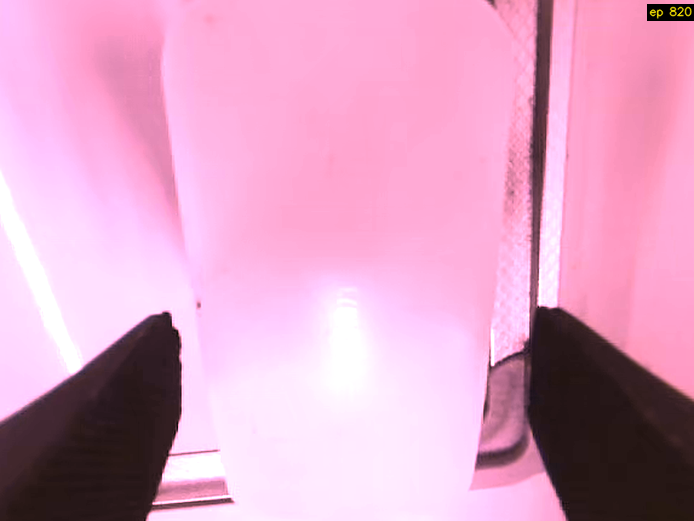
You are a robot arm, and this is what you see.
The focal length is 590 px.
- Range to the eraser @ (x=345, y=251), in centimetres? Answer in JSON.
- {"answer_cm": 11.6}
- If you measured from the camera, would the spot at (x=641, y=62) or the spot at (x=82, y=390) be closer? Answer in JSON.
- {"answer": "spot at (x=82, y=390)"}
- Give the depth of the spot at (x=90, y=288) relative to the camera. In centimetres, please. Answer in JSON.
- {"answer_cm": 16.1}
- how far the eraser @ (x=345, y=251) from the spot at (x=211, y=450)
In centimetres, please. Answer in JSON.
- {"answer_cm": 9.8}
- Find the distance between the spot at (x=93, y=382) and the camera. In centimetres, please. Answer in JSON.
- {"answer_cm": 9.2}
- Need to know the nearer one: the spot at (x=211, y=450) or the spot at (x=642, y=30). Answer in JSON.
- {"answer": "spot at (x=642, y=30)"}
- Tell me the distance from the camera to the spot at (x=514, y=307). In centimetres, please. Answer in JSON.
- {"answer_cm": 15.9}
